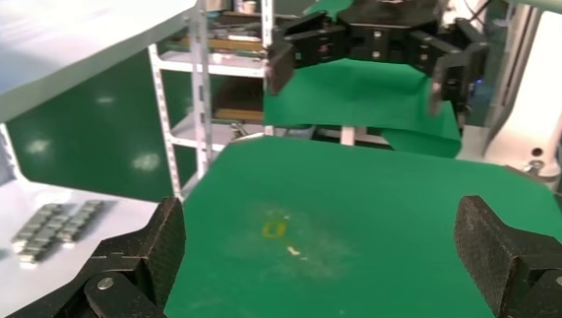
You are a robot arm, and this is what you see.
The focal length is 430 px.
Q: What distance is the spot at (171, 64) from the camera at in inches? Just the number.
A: 63.0
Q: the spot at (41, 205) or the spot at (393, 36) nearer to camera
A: spot at (393, 36)
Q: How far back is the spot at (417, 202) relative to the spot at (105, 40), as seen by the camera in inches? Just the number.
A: 8.3
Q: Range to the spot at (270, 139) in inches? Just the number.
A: 33.6
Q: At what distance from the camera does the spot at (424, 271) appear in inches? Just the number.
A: 21.8
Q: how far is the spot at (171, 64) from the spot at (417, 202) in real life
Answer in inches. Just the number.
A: 46.6
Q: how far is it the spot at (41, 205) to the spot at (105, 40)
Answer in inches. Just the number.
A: 20.0
